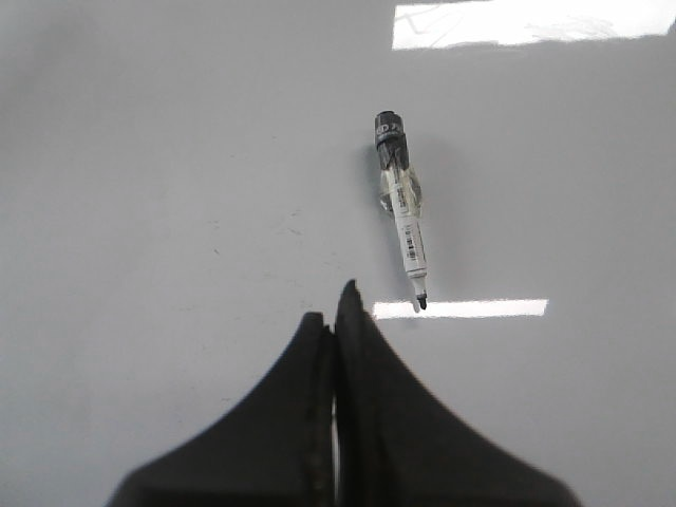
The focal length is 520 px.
Give me the range from the camera to the spot at <567, 182>. Give it in centimetres. Use a full sentence.
In this image, the depth of the spot at <567, 182> is roughly 37.6 centimeters.
So how far away from us is the spot at <534, 387> in this picture? Give it in centimetres. Use a full sentence.
Looking through the camera, the spot at <534, 387> is about 34.5 centimeters away.
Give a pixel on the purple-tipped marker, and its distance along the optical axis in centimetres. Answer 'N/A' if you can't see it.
N/A
